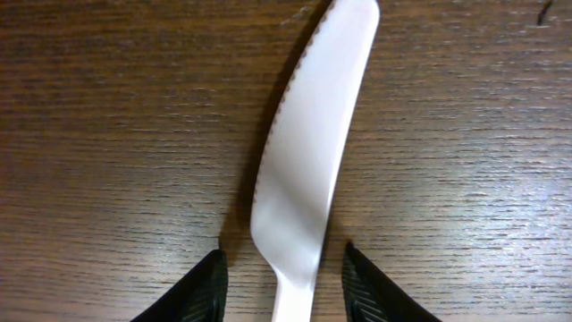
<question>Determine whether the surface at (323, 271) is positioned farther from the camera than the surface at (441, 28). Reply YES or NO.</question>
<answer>YES</answer>
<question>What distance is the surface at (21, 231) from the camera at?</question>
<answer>~97 mm</answer>
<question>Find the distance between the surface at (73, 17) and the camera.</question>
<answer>~71 mm</answer>
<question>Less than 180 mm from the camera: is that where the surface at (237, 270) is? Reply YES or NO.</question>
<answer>YES</answer>
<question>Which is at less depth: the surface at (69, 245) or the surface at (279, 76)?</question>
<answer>the surface at (279, 76)</answer>
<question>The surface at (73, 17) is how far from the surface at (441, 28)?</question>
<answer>~90 mm</answer>
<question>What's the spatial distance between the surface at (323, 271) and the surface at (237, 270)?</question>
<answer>~30 mm</answer>
